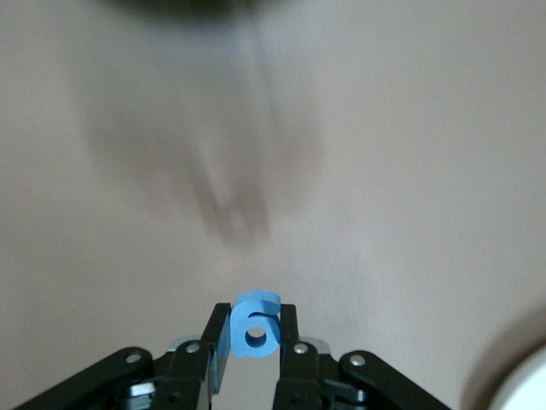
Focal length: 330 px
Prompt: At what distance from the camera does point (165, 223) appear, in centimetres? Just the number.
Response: 21.4

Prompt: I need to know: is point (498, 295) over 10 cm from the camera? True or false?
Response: True.

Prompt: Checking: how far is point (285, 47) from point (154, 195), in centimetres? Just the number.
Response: 11.8

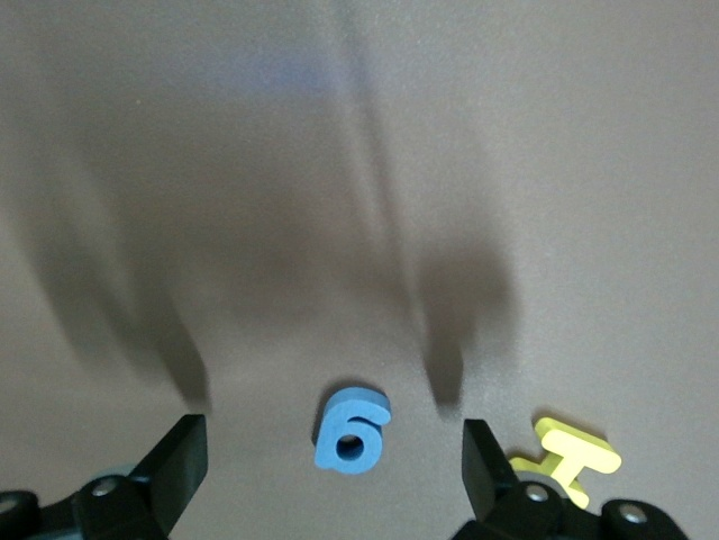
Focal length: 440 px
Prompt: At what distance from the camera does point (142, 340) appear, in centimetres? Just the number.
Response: 15.4

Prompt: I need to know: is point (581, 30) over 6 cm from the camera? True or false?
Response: True.

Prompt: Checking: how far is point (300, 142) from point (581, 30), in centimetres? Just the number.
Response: 8.6

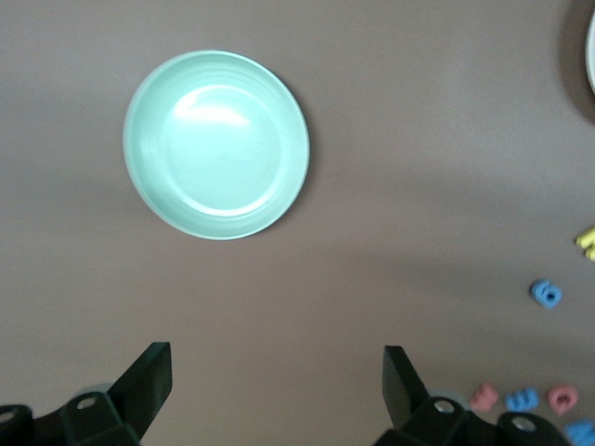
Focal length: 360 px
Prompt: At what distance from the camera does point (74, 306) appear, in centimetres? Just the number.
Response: 47.3

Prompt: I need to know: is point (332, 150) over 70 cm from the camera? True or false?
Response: False.

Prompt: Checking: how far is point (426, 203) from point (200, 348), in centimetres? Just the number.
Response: 34.4

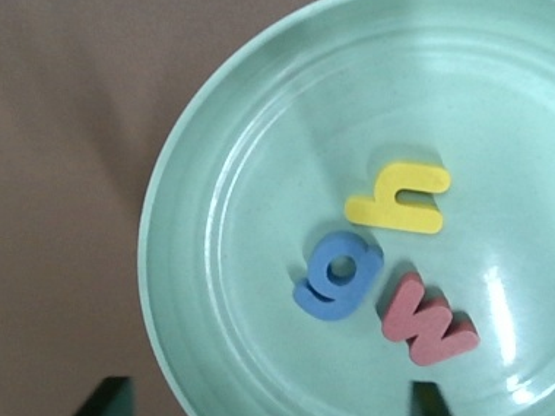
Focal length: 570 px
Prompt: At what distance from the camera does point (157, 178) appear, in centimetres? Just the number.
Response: 18.6

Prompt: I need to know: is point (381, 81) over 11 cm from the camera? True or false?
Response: True.

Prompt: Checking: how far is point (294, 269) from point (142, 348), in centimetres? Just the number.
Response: 7.6

